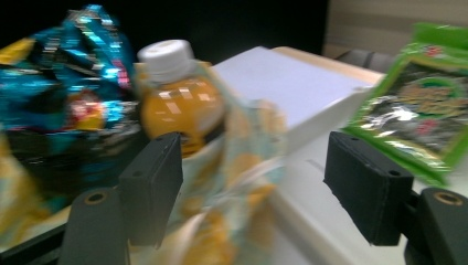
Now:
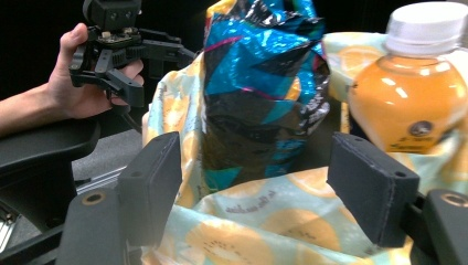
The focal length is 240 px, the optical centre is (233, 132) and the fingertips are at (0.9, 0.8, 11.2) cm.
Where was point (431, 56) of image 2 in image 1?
[180, 79]
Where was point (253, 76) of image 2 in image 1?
[24, 117]
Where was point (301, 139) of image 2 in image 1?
[111, 160]
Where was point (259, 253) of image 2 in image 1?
out of view
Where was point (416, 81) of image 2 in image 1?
[176, 100]
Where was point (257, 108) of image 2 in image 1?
[40, 143]
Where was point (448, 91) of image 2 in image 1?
[198, 103]
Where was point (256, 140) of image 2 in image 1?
[64, 169]
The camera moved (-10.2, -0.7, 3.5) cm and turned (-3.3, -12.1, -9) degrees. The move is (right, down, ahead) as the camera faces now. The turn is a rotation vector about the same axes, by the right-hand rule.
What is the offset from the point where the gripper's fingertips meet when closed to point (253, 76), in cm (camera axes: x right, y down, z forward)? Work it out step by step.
Match in image 1: (24, 117)
Lens distortion: small
With the camera's turn undone = (24, 117) rotated by (3.3, 12.1, 9) degrees = (104, 81)
Parallax in x = 104 - 253 = -149 px
Pixels from centre = 104 - 233 = -129 px
Depth = (focal length * move right - pixels from centre * move ahead) / parallax = (240 * (-10.2) - (-129) * 3.5) / (-149) = (-2448 - (-451.5)) / (-149) = -1996.5 / (-149) = 13.4 cm
Right of the camera = (x - centre x) * depth / focal length = (253 - 233) * 13.4 / 240 = 1.1 cm
Down from the camera = (y - centre y) * depth / focal length = (76 - 132) * 13.4 / 240 = -3.1 cm
Offset = (right, down, depth) - fingertips = (1.1, -3.1, 13.4) - (0.9, 0.8, 11.2) = (0.2, -3.9, 2.2) cm
Between the fingers? no
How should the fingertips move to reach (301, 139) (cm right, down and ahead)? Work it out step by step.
Match in image 1: (111, 160)
Lens distortion: small
With the camera's turn undone = (111, 160) rotated by (3.3, 12.1, 9) degrees = (168, 130)
Parallax in x = 168 - 301 = -133 px
Pixels from centre = 168 - 233 = -65 px
Depth = (focal length * move right - pixels from centre * move ahead) / parallax = (240 * (-10.2) - (-65) * 3.5) / (-133) = (-2448 - (-227.5)) / (-133) = -2220.5 / (-133) = 16.7 cm
Right of the camera = (x - centre x) * depth / focal length = (301 - 233) * 16.7 / 240 = 4.7 cm
Down from the camera = (y - centre y) * depth / focal length = (139 - 132) * 16.7 / 240 = 0.5 cm
Offset = (right, down, depth) - fingertips = (4.7, 0.5, 16.7) - (0.9, 0.8, 11.2) = (3.8, -0.3, 5.5) cm
Between the fingers? no
